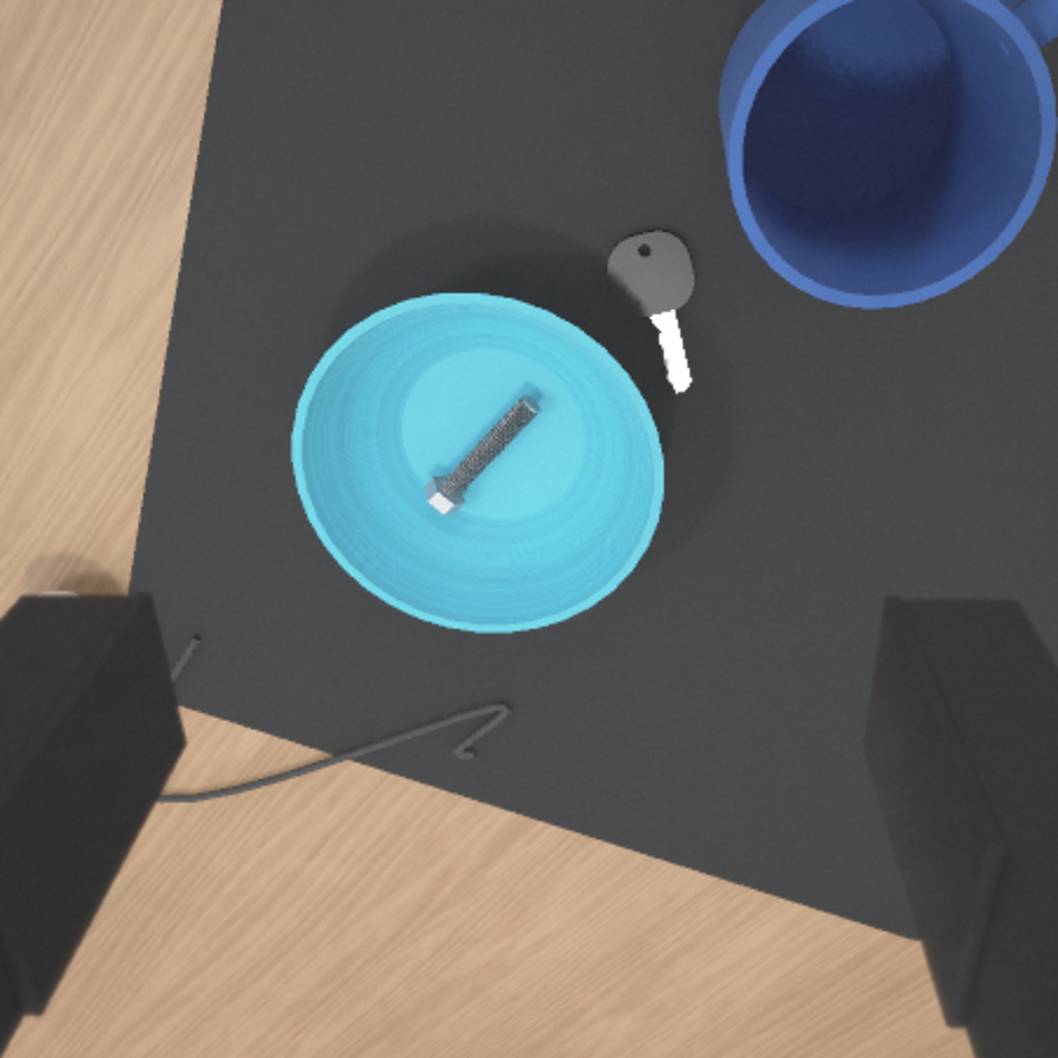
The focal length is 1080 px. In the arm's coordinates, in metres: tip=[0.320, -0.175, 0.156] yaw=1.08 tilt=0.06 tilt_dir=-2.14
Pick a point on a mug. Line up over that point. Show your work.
Mug: at (906, 113)
Going straight down, the gripper lands at: (633, 195)
Offset right in the picture ≈ 0.079 m
Offset up in the picture ≈ 0.025 m
Picture right, in the arm's axes = (cos(yaw), sin(yaw)) = (cos(1.08), sin(1.08)) = (0.471, 0.882)
Picture up, in the arm's axes = (-sin(yaw), cos(yaw)) = (-0.882, 0.471)
Move = offset right × picture right + offset up × picture up = 0.079 × (0.471, 0.882) + 0.025 × (-0.882, 0.471) = (0.015, 0.081) m
Target = tip + move = (0.320, -0.175) + (0.015, 0.081) = (0.335, -0.094) m
Distance to move = √(0.015² + 0.081²) = 0.082 m
Lined up before the move (within 0.02 m)? 0.082 ≥ 0.02, so no
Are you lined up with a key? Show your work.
Key: at (655, 289)
Going straight down, the gripper lands at: (633, 195)
Offset right in the picture ≈ 0.008 m
Offset up in the picture ≈ -0.028 m
Picture right, in the arm's axes = (cos(yaw), sin(yaw)) = (cos(1.08), sin(1.08)) = (0.471, 0.882)
Picture up, in the arm's axes = (-sin(yaw), cos(yaw)) = (-0.882, 0.471)
Move = offset right × picture right + offset up × picture up = 0.008 × (0.471, 0.882) + (-0.028) × (-0.882, 0.471) = (0.028, -0.006) m
Target = tip + move = (0.320, -0.175) + (0.028, -0.006) = (0.348, -0.181) m
Distance to move = √(0.028² + (-0.006)²) = 0.029 m
Lined up (within 0.02 m)? 0.029 ≥ 0.02, so no
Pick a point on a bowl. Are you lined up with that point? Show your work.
Bowl: at (521, 505)
Going straight down, the gripper lands at: (633, 195)
Offset right in the picture ≈ -0.038 m
Offset up in the picture ≈ -0.105 m
Picture right, in the arm's axes = (cos(yaw), sin(yaw)) = (cos(1.08), sin(1.08)) = (0.471, 0.882)
Picture up, in the arm's axes = (-sin(yaw), cos(yaw)) = (-0.882, 0.471)
Move = offset right × picture right + offset up × picture up = -0.038 × (0.471, 0.882) + (-0.105) × (-0.882, 0.471) = (0.075, -0.083) m
Target = tip + move = (0.320, -0.175) + (0.075, -0.083) = (0.395, -0.258) m
Distance to move = √(0.075² + (-0.083)²) = 0.112 m
Lined up (within 0.02 m)? 0.112 ≥ 0.02, so no
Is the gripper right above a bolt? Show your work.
Bolt: at (479, 458)
Going straight down, the gripper lands at: (633, 195)
Offset right in the picture ≈ -0.050 m
Offset up in the picture ≈ -0.083 m
Picture right, in the arm's axes = (cos(yaw), sin(yaw)) = (cos(1.08), sin(1.08)) = (0.471, 0.882)
Picture up, in the arm's axes = (-sin(yaw), cos(yaw)) = (-0.882, 0.471)
Move = offset right × picture right + offset up × picture up = -0.050 × (0.471, 0.882) + (-0.083) × (-0.882, 0.471) = (0.050, -0.083) m
Target = tip + move = (0.320, -0.175) + (0.050, -0.083) = (0.370, -0.258) m
Distance to move = √(0.050² + (-0.083)²) = 0.097 m
Lined up (within 0.02 m)? 0.097 ≥ 0.02, so no
